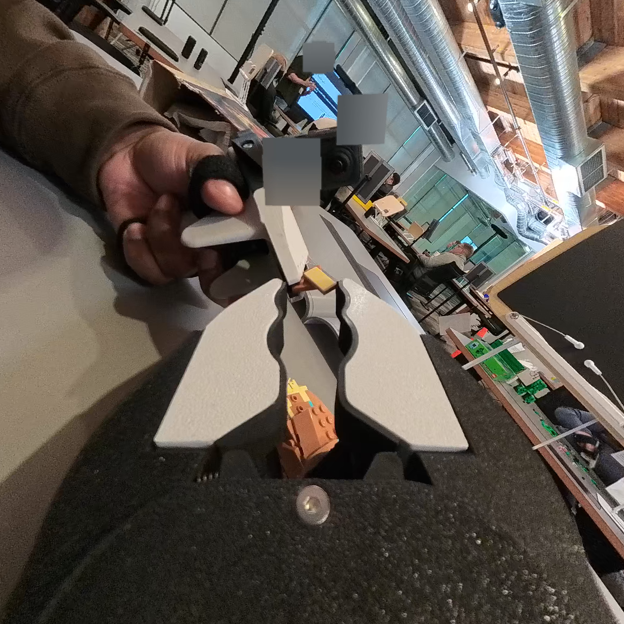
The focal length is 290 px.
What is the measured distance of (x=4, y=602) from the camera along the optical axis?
95 mm

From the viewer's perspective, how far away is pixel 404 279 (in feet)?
14.08

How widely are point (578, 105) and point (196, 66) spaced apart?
142.67 inches

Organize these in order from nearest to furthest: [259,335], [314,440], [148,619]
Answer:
[148,619] → [259,335] → [314,440]

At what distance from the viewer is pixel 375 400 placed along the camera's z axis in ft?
0.24

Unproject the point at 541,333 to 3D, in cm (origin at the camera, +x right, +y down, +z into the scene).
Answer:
(36.6, 3.4, 46.7)

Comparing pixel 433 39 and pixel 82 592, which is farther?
pixel 433 39

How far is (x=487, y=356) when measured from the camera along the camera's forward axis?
516 millimetres

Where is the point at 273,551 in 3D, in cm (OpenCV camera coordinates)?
(-0.6, 3.6, 4.6)

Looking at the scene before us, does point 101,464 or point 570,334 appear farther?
point 570,334

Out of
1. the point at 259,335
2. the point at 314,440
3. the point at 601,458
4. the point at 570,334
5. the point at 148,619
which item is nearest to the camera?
the point at 148,619

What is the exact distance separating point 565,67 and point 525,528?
394.7cm

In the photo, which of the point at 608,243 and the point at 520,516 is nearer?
the point at 520,516

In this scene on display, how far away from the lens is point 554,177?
12.828ft

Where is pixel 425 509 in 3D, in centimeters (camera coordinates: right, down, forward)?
(1.9, 3.4, 5.1)

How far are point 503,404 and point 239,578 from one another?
175.9cm

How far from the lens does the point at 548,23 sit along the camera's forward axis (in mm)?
2180

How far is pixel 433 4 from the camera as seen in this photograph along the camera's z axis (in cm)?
367.0

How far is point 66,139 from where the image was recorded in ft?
0.66

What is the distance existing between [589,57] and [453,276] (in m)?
2.60

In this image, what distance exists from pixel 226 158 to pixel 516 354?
223.7cm

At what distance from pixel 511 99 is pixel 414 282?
336.8 centimetres

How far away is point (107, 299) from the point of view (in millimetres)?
189
